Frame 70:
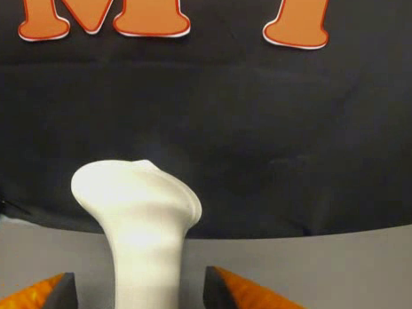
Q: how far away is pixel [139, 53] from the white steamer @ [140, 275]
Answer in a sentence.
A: From the white steamer @ [140, 275] to pixel [139, 53] it is 57.5 cm.
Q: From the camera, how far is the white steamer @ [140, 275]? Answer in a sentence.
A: The distance between the lens and the white steamer @ [140, 275] is 16.3 cm.
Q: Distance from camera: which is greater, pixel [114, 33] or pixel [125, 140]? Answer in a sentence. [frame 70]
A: Of pixel [114, 33] and pixel [125, 140], the more remote from the camera is pixel [125, 140].
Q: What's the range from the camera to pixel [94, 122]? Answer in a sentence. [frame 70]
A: Pixel [94, 122] is at a depth of 70.7 cm.
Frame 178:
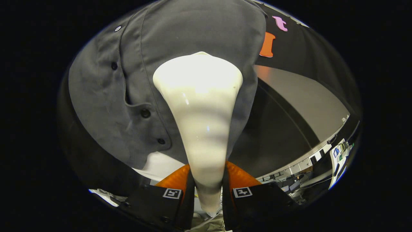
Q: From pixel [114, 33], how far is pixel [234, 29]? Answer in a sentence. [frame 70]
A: Measured point to point, pixel [114, 33] and pixel [234, 29] are 26.7 cm apart.
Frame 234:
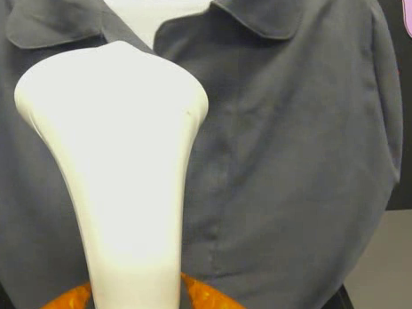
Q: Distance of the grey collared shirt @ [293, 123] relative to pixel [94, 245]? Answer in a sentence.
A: The actual distance between pixel [94, 245] and the grey collared shirt @ [293, 123] is close to 20.5 cm.
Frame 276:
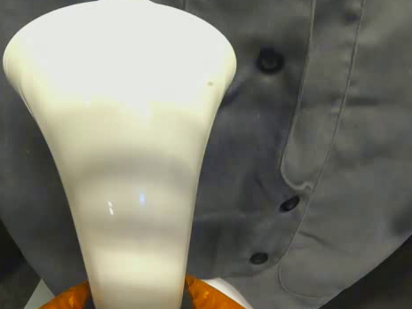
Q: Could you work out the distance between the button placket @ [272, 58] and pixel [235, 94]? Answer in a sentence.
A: The vector from the button placket @ [272, 58] to pixel [235, 94] has a length of 3.3 cm.
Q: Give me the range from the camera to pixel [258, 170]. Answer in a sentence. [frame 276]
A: Measured from the camera, pixel [258, 170] is 18.6 cm away.
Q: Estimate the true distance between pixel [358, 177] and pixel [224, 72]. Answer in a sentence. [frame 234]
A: Taking depth into account, pixel [358, 177] and pixel [224, 72] are 17.4 cm apart.
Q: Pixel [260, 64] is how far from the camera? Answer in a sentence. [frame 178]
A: Seen from the camera, pixel [260, 64] lies at a depth of 71.1 cm.
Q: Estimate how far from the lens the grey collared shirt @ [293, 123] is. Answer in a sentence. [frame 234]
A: From the lens, the grey collared shirt @ [293, 123] is about 25.0 cm away.
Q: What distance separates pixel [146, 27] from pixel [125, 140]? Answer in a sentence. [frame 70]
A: The distance of pixel [146, 27] from pixel [125, 140] is about 35.2 cm.
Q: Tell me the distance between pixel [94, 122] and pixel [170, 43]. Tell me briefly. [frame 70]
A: Straight-line distance, pixel [94, 122] to pixel [170, 43]: 30.3 cm.
